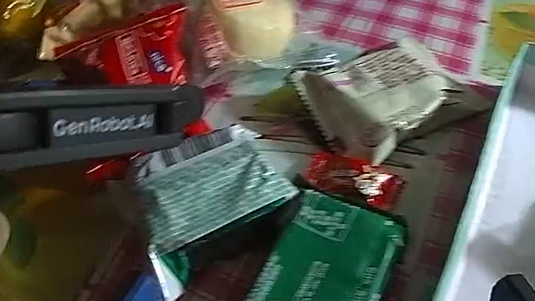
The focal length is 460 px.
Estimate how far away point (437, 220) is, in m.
0.195
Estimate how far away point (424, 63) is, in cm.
23.9
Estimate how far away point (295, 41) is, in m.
0.272
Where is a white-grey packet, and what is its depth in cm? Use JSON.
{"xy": [380, 94], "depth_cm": 21.7}
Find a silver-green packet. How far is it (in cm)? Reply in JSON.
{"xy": [218, 197], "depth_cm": 17.3}
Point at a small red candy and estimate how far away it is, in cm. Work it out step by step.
Pixel: (355, 179)
Edge pixels: (309, 164), (399, 194)
Size in the image = sqrt((399 - 309)^2 + (194 - 164)^2) = 95 px
True size ≈ 4.3 cm
Distance = focal length * true size / size in the image = 460 * 4.3 / 95 = 20.8 cm
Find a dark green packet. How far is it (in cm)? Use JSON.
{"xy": [321, 293], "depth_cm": 14.9}
